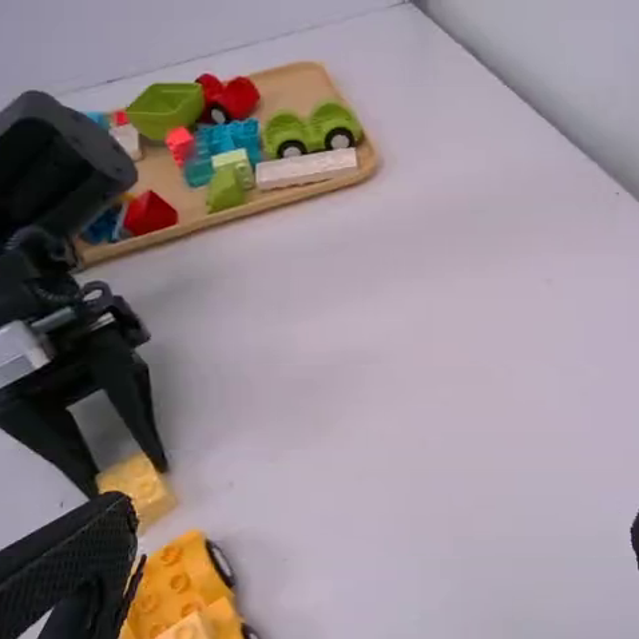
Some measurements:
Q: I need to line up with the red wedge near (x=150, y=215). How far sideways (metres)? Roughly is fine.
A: From here, 0.21 m to the left.
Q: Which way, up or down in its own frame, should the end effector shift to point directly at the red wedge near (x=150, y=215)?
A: It's down.
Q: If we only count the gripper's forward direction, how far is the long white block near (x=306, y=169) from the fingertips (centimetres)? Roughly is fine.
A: About 44 cm, forward only.
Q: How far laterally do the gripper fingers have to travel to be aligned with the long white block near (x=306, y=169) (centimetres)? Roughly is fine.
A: Probably 8 cm to the left.
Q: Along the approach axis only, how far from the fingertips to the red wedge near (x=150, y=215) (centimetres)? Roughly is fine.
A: Around 38 cm to go.
